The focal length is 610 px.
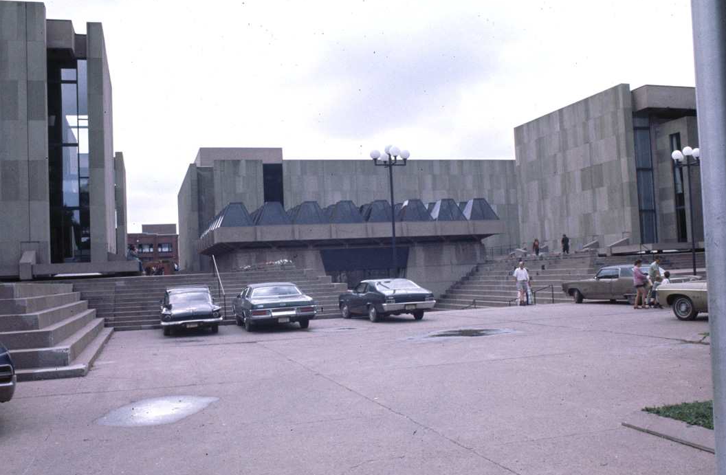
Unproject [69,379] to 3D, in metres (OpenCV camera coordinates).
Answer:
(-4.83, 2.33, 9.83)

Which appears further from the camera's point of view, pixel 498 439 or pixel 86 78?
pixel 86 78

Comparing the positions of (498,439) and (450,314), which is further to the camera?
(450,314)

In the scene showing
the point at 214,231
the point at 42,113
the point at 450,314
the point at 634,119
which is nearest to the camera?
the point at 450,314

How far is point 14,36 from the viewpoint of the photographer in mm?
28844

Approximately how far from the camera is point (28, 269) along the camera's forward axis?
2759cm

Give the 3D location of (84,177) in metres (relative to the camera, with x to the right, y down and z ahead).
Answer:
(-14.85, -3.22, 32.04)

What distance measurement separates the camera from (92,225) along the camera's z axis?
1248 inches

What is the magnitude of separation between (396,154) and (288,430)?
69.2ft

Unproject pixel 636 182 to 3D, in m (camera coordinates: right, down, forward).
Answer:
(19.41, -3.89, 44.29)

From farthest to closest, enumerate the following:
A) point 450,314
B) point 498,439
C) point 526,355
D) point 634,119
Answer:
point 634,119, point 450,314, point 526,355, point 498,439

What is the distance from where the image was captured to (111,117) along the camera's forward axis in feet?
124

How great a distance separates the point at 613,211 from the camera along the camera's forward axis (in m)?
44.9

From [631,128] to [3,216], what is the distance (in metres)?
39.9

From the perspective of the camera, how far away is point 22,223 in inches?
1127

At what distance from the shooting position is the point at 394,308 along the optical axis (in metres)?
18.8

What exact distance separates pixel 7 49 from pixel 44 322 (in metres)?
23.2

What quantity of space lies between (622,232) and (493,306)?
63.2 feet

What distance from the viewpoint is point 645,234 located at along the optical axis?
44.9m

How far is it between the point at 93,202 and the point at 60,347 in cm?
2338

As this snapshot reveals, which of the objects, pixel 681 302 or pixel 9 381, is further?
pixel 681 302

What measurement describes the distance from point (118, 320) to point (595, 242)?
3315 cm

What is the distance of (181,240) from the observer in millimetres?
74903
